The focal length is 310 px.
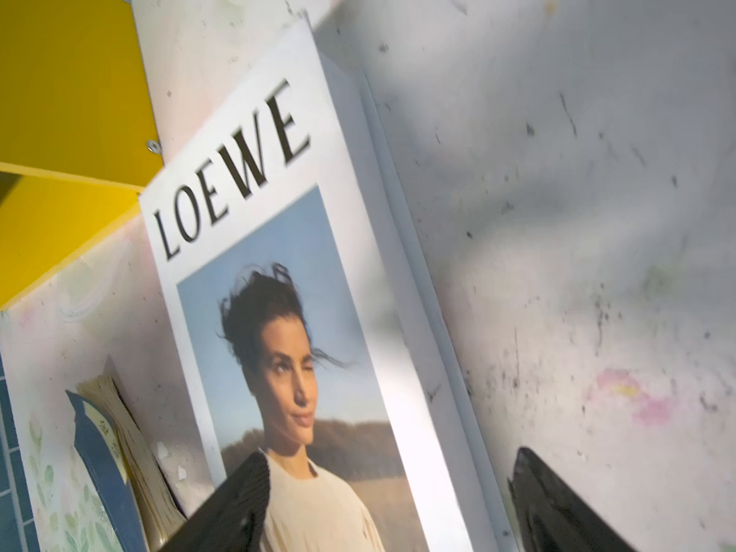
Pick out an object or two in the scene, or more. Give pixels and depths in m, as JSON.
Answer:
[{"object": "shelf", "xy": [32, 95], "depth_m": 0.225}, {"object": "thin navy book", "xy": [104, 454], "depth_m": 0.361}, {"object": "white LOEWE portrait book", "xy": [294, 334], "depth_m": 0.153}]

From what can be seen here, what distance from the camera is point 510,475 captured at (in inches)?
5.84

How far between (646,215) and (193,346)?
0.242 m

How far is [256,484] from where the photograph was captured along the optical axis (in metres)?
0.085

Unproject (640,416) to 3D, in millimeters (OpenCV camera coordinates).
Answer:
(114, 55, 121)

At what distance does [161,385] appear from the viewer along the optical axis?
31.3cm

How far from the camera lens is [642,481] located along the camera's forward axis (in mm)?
121

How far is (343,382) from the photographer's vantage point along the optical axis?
5.48 inches

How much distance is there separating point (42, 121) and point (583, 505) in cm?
34.2

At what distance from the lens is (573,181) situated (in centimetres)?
13.0

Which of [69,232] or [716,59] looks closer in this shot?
[716,59]

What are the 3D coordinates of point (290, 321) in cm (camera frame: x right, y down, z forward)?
(-3.7, 2.2, 15.4)

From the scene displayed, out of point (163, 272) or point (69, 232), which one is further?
point (69, 232)

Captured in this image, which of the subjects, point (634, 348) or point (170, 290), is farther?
point (170, 290)

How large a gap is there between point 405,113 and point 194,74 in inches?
7.51

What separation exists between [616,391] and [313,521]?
0.502 ft

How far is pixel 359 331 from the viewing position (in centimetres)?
13.4

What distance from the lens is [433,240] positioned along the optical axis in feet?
0.536
